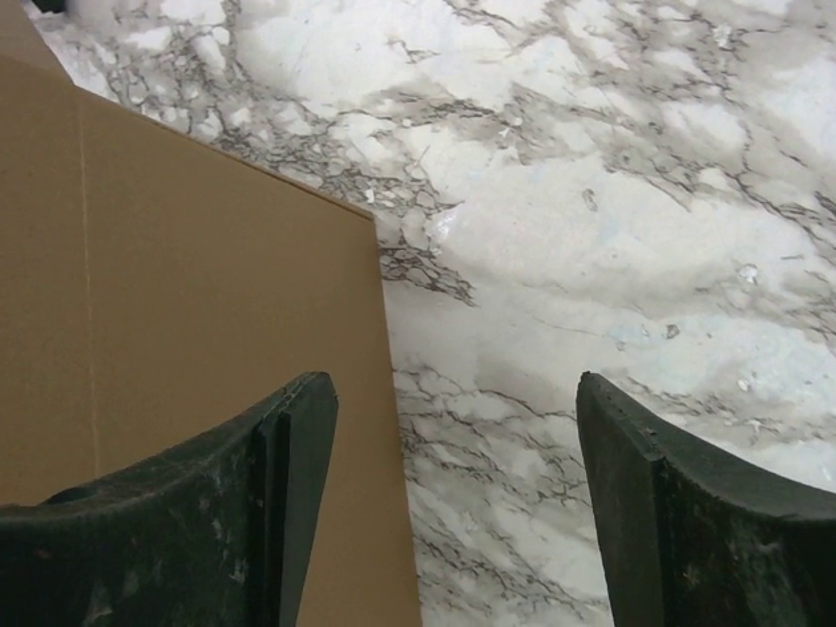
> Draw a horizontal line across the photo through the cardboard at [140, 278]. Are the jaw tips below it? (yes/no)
yes
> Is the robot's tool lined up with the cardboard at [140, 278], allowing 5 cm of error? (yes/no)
no
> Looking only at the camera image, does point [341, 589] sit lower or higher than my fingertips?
lower
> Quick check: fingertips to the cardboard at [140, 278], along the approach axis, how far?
4.2 cm
